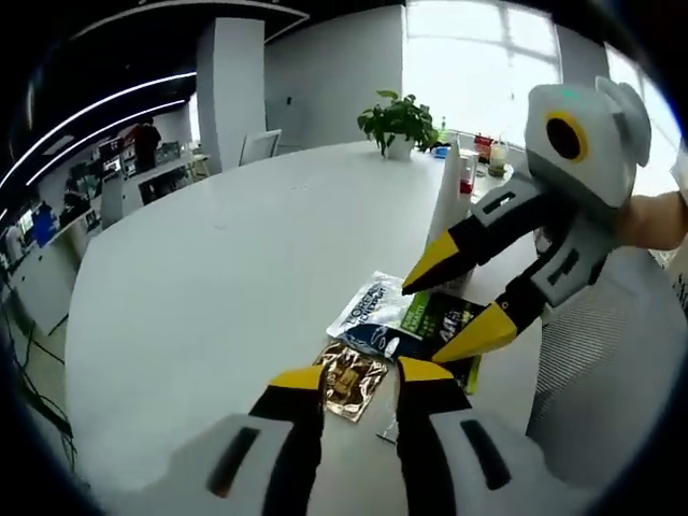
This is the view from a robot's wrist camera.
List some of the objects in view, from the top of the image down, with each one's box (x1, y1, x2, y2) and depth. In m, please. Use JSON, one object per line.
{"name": "green potted plant", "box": [357, 90, 438, 160], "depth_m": 0.847}
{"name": "grey mesh chair", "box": [239, 129, 282, 167], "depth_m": 1.087}
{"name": "black green snack packet", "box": [401, 291, 485, 395], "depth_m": 0.232}
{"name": "brown foil packet", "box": [314, 339, 388, 422], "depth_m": 0.183}

